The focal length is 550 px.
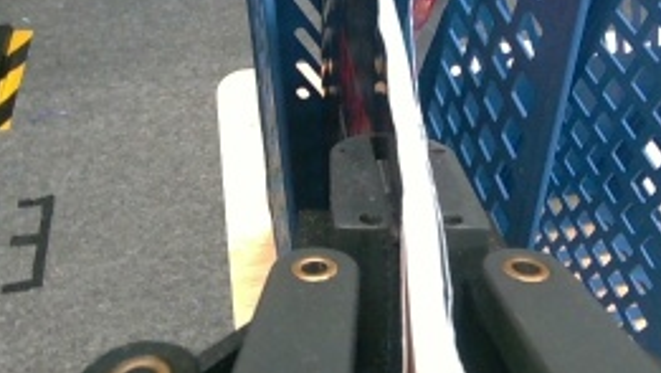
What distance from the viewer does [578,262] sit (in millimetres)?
319

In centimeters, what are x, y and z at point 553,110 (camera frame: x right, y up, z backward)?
(6.8, 2.3, -16.6)

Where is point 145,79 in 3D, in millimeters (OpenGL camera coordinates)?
(-446, 257, -1307)

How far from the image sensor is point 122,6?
1.450m

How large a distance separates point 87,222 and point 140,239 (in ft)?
0.391

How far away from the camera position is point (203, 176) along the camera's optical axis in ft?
3.807

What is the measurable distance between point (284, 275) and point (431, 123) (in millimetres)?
216

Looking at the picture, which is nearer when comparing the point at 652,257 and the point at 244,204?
the point at 652,257

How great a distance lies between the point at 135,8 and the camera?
4.748 feet

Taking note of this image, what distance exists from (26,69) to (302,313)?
1.476 metres

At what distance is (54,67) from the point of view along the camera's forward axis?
132.1 centimetres

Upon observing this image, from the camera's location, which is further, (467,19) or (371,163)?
(467,19)

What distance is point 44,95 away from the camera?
126.9cm

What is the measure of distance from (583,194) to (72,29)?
142.1 centimetres

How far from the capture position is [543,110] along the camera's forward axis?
0.171 meters

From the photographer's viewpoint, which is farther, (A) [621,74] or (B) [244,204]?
(B) [244,204]

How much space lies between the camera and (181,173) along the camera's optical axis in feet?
3.810
